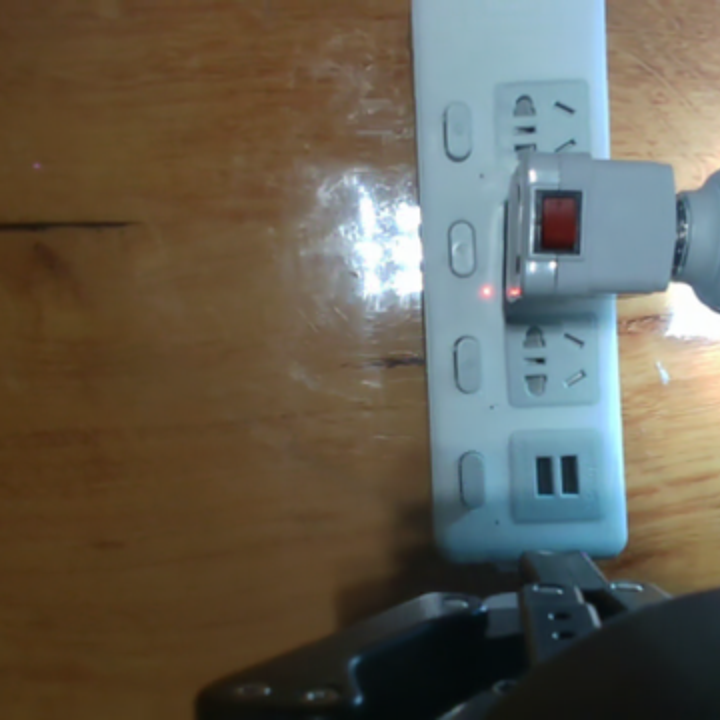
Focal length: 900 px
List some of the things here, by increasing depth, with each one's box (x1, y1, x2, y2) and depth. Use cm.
1. white plug adapter: [504, 154, 676, 316], 26.6 cm
2. white power strip: [412, 0, 628, 562], 32.9 cm

